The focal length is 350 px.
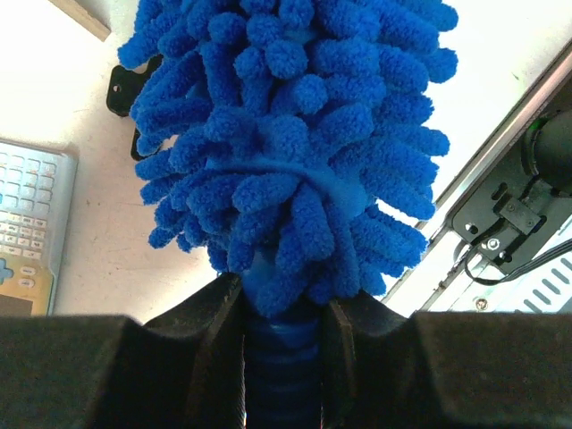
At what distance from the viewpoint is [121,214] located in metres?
0.289

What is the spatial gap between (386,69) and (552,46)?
274 mm

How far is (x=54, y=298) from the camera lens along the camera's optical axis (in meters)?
0.291

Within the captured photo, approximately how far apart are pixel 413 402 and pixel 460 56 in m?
0.300

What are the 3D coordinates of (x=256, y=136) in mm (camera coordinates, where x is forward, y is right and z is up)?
(91, -8, 20)

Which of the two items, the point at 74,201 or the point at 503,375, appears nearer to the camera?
the point at 503,375

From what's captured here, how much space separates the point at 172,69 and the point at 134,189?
211 mm

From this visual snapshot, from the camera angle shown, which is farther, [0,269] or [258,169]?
[0,269]

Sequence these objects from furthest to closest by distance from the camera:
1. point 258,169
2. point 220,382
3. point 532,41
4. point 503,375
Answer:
point 532,41 > point 258,169 > point 220,382 > point 503,375

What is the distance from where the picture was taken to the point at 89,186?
11.34 inches

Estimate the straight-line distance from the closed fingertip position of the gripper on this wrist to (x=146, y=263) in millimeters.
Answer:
184

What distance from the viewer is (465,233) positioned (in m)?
0.274

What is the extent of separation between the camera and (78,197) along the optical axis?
289mm

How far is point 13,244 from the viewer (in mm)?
279

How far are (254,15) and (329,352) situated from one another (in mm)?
87

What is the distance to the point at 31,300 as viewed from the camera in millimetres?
281

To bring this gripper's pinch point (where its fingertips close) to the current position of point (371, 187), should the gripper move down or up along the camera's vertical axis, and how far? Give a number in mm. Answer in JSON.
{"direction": "up", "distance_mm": 25}

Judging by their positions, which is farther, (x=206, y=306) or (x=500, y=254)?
(x=500, y=254)

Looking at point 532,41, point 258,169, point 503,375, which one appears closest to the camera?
point 503,375

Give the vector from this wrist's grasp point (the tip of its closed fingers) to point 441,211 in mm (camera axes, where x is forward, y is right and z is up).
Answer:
(132, 127, 20)

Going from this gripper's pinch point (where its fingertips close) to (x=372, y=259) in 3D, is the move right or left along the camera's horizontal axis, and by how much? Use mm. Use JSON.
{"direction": "right", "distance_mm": 27}

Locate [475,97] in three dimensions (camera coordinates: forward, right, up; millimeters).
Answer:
(275, 149, 92)

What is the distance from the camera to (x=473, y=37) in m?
0.272

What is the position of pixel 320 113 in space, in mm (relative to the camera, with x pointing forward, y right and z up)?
(88, 9, 25)

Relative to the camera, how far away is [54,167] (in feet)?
0.893

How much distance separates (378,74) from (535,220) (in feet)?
0.807

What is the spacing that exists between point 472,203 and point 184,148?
249mm
